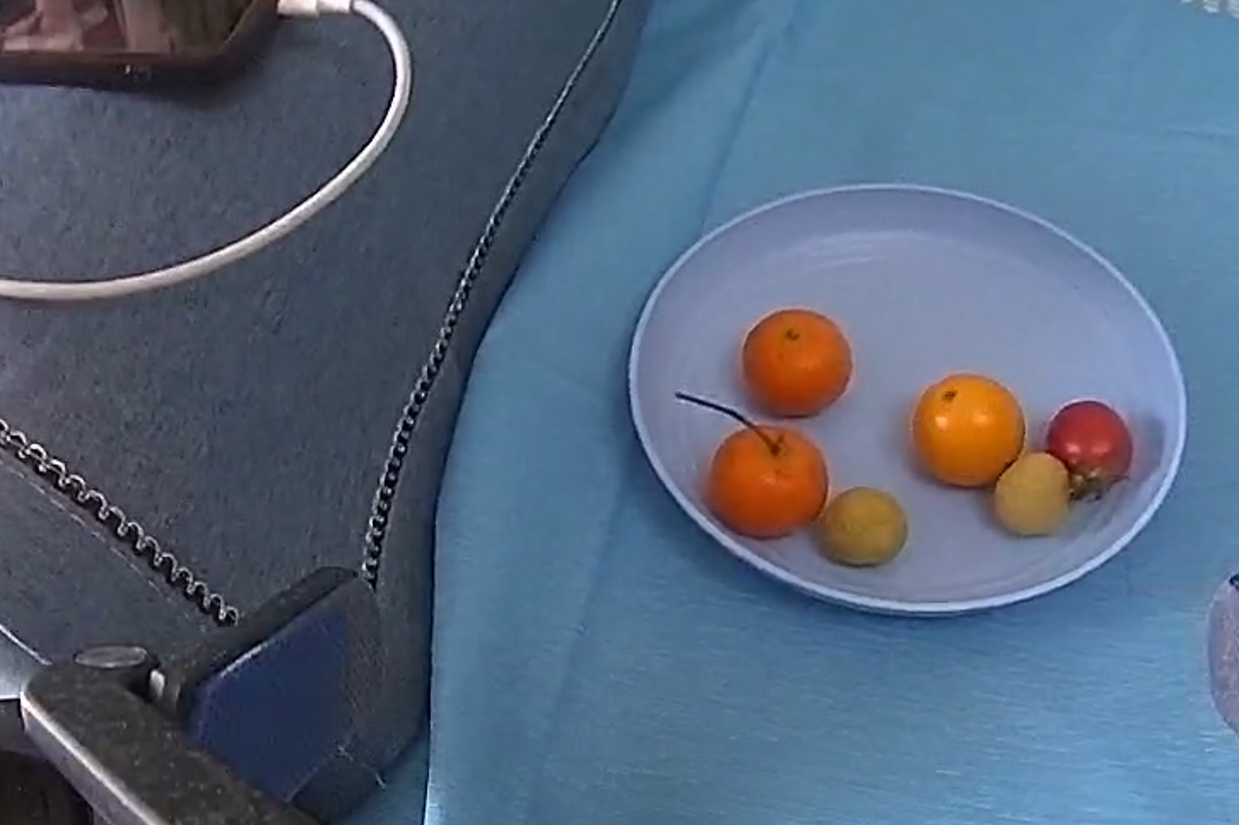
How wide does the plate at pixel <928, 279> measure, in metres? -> 0.198 m
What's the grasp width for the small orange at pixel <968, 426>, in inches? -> 1.5 in
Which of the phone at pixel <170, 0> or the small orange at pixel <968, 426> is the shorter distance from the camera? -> The phone
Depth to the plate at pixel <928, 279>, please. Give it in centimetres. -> 50.2 cm
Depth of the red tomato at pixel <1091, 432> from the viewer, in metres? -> 0.432 m
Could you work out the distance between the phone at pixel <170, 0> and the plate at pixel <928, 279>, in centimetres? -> 30.0 cm
